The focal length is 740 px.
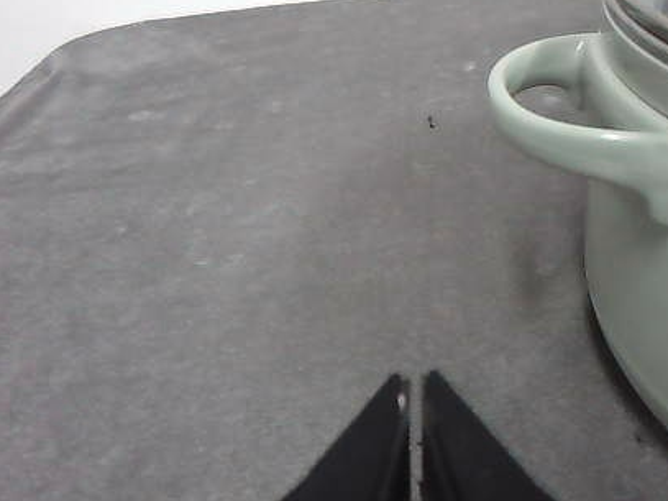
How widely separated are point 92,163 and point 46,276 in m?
0.128

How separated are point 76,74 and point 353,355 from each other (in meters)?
0.480

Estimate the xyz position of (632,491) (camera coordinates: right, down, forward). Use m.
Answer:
(0.094, 0.077, 0.231)

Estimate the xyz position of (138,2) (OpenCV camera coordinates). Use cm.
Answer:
(-19.2, -24.6, 75.9)

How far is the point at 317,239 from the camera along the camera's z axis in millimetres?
389

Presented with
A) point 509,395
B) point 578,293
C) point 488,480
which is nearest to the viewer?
point 488,480

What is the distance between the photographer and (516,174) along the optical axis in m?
0.400

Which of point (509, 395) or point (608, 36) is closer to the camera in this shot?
point (608, 36)

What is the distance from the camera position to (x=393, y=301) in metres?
0.333

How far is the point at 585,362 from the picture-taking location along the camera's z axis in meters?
0.279

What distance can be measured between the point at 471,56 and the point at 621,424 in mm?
365

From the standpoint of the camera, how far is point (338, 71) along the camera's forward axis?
57.4 centimetres

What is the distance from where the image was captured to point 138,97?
0.602m

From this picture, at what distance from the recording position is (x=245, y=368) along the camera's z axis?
32.0 cm

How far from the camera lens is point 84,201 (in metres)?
0.473

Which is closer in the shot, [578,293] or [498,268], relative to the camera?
[578,293]

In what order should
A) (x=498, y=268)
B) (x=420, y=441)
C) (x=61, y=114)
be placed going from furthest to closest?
(x=61, y=114) > (x=498, y=268) > (x=420, y=441)

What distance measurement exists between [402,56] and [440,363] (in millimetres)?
344

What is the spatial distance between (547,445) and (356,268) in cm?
13.7

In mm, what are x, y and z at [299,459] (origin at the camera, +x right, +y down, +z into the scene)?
(-12, 74, 275)

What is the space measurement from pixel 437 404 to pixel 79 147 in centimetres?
47.8

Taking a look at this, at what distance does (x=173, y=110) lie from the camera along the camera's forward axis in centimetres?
56.6

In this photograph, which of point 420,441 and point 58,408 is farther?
point 58,408
